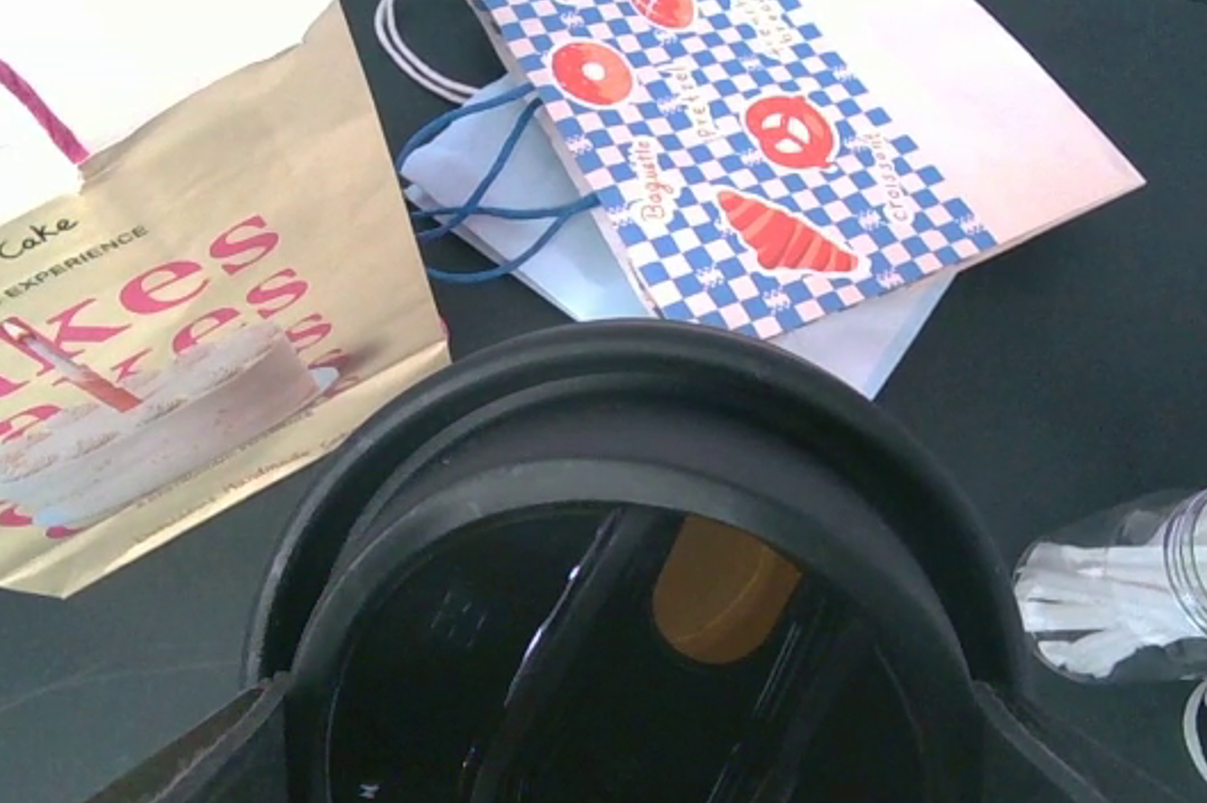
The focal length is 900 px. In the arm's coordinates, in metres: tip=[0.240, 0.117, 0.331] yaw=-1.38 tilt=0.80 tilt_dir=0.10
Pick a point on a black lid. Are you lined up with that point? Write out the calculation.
Black lid: pixel (635, 717)
Going straight down, the gripper lands at: (628, 730)
Error right in the picture ≈ 0.000 m
Error up in the picture ≈ 0.001 m
Picture right, in the arm's axes = (cos(yaw), sin(yaw)) = (cos(-1.38), sin(-1.38)) = (0.190, -0.982)
Picture up, in the arm's axes = (-sin(yaw), cos(yaw)) = (0.982, 0.190)
Move = error right × picture right + error up × picture up = 0.000 × (0.190, -0.982) + 0.001 × (0.982, 0.190) = (0.001, 0.000) m
New position = tip + move = (0.240, 0.117) + (0.001, 0.000) = (0.241, 0.117) m
Distance to move = √(0.001² + 0.000²) = 0.001 m
Lined up (within 0.02 m)? 0.001 < 0.02, so yes
